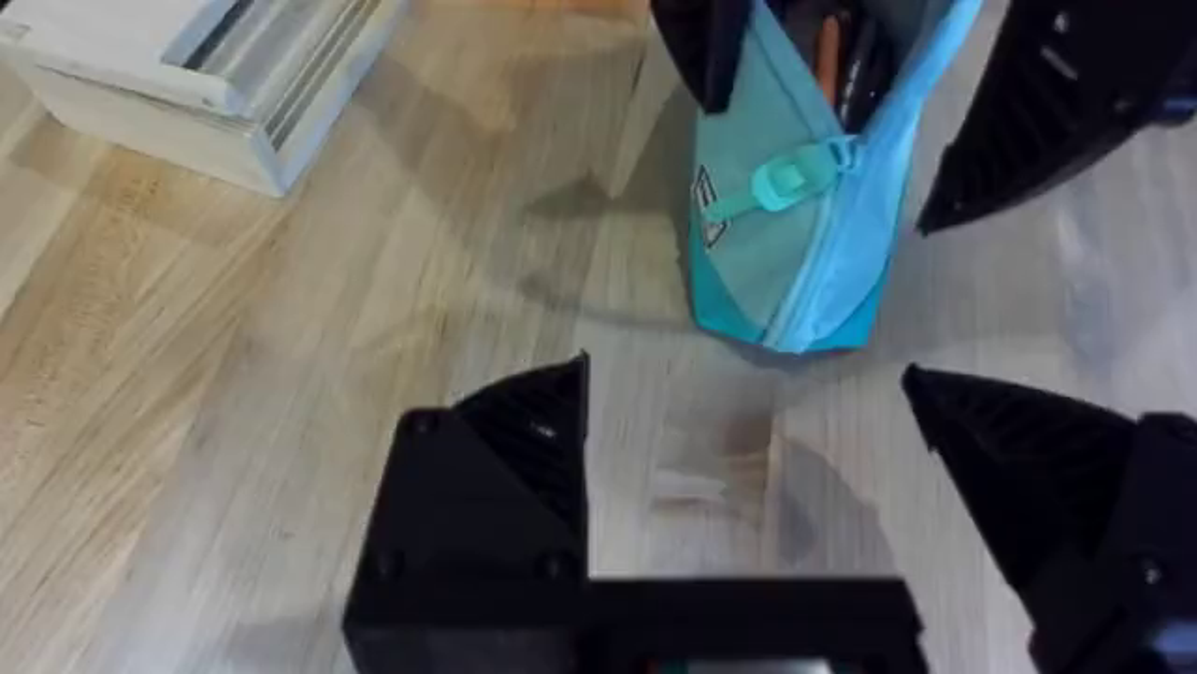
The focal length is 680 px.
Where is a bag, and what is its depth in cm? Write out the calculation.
Location: (799, 186)
Endpoints: (702, 117), (904, 185)
Apparent size = √((904 − 702)² + (185 − 117)²) = 213 px
Actual size ≈ 8.2 cm
Distance from the camera = focal length × actual size ÷ apparent size = 680 × 8.2 ÷ 213 = 26.2 cm
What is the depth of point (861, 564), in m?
0.27
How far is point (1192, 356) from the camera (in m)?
0.33
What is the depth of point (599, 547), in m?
0.26
